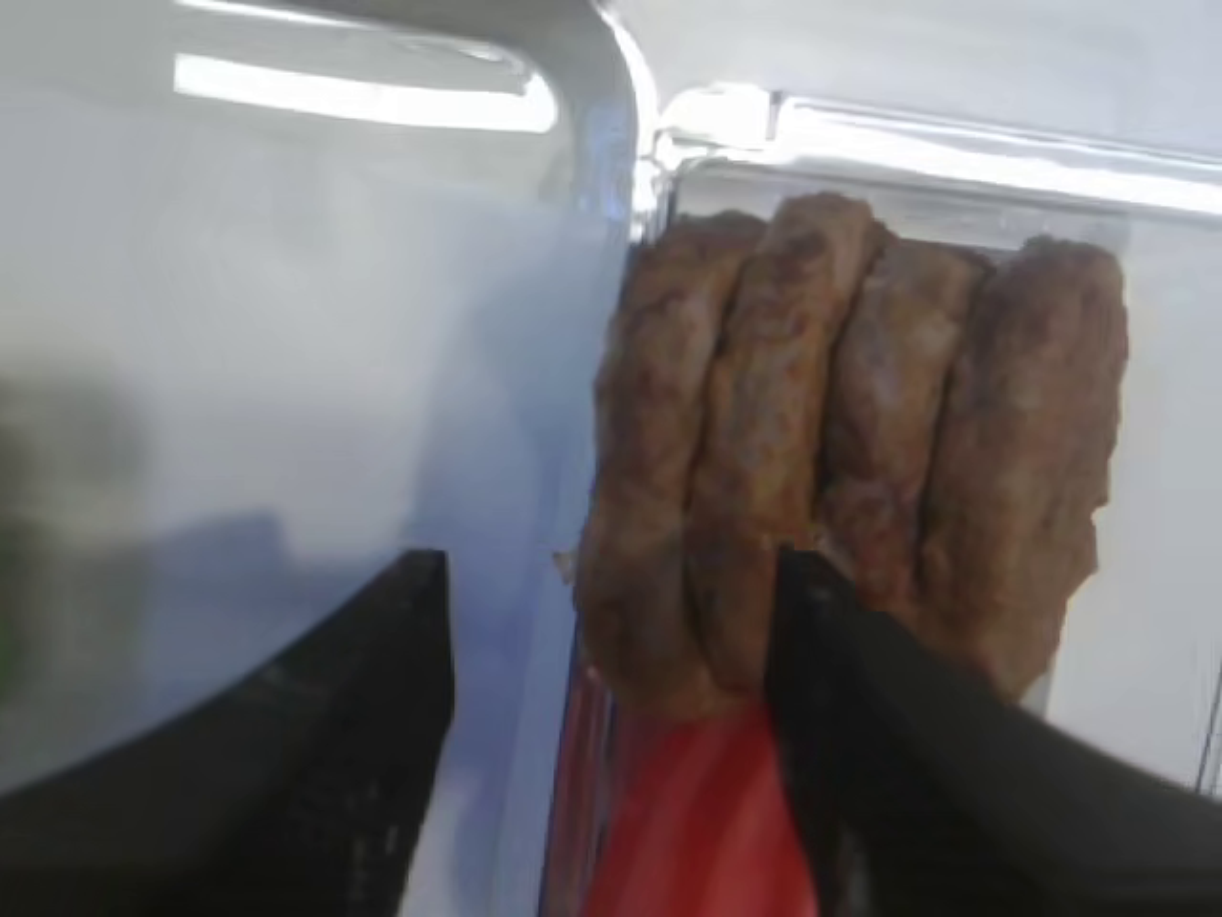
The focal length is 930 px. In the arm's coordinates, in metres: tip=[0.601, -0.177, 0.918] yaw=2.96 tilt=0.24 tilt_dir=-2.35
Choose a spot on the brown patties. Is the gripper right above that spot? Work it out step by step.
Brown patties: pixel (842, 440)
Where the gripper would land: (597, 632)
Offset right in the image ≈ 0.039 m
Offset up in the image ≈ 0.026 m
Image right, in the arm's axes = (cos(yaw), sin(yaw)) = (cos(2.96), sin(2.96)) = (-0.984, 0.181)
Image up, in the arm's axes = (-sin(yaw), cos(yaw)) = (-0.181, -0.984)
Move = offset right × image right + offset up × image up = 0.039 × (-0.984, 0.181) + 0.026 × (-0.181, -0.984) = (-0.043, -0.019) m
New position = tip + move = (0.601, -0.177) + (-0.043, -0.019) = (0.558, -0.196) m
Distance to move = √((-0.043)² + (-0.019)²) = 0.047 m
Lined up (within 0.02 m)? 0.047 ≥ 0.02, so no
